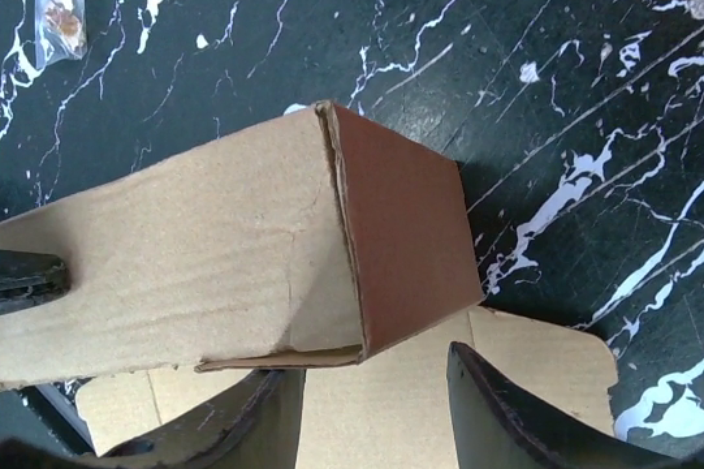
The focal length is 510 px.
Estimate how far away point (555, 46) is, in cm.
16.2
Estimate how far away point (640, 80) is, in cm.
15.4
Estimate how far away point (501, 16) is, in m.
0.166
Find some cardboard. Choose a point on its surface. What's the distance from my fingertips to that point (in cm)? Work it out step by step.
Where the fingertips would meet: pixel (377, 357), depth ≈ 14.9 cm
Cardboard: pixel (302, 240), depth ≈ 10.7 cm
Forward = object depth − fingertip depth = 10.7 − 14.9 = -4.2 cm
Right of the fingertips ≈ -1.5 cm
Down from the fingertips ≈ -3.0 cm
Total distance = √(forward² + right² + down²) = √((-4.2)² + (-1.5)² + (-3.0)²) = 5.4 cm
